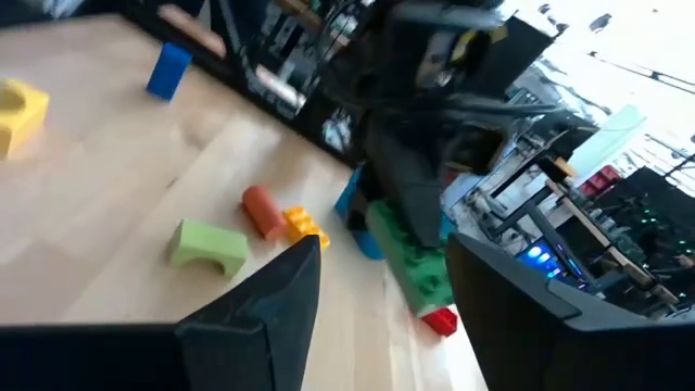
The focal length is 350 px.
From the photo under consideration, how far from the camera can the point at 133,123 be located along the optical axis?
15.36 inches

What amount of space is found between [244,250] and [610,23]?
5231 mm

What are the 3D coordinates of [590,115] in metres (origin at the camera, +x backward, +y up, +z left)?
(-4.053, 0.930, -2.827)

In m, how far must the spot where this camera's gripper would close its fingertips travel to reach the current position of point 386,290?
0.375

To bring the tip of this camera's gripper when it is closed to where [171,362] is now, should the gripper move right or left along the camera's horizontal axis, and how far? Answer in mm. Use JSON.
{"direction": "left", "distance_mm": 28}

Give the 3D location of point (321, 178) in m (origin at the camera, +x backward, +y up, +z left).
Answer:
(-0.577, 0.028, 0.040)

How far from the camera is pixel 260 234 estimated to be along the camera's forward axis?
394 millimetres

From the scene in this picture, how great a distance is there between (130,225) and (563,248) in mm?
3566

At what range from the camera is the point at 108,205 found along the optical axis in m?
0.300

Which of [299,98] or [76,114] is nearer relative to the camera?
[76,114]

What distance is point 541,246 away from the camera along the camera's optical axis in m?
3.254

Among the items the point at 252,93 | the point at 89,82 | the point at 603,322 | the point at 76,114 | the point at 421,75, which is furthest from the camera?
the point at 252,93

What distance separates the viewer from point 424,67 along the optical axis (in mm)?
192

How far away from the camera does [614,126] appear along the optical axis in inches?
151.74

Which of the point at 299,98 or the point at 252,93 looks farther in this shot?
the point at 299,98

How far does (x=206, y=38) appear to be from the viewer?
26.70 inches

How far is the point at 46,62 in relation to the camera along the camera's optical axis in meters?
0.372

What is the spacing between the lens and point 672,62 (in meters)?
3.708

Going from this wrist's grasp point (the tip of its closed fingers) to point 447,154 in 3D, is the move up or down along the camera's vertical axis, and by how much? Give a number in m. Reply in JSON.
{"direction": "up", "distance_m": 0.042}

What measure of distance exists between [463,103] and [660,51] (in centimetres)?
508.7

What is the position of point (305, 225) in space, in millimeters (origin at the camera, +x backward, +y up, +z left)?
(-422, -35, 49)

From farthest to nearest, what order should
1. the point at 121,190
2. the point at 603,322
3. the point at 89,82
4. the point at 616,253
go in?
the point at 616,253 → the point at 89,82 → the point at 121,190 → the point at 603,322

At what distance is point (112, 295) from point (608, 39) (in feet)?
17.304

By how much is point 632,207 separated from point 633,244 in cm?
68.3

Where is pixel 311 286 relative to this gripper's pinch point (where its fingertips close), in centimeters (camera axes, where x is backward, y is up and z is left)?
(1.9, -0.5, 2.0)

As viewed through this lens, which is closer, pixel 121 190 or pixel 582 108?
pixel 121 190

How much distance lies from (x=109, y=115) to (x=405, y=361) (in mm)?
421
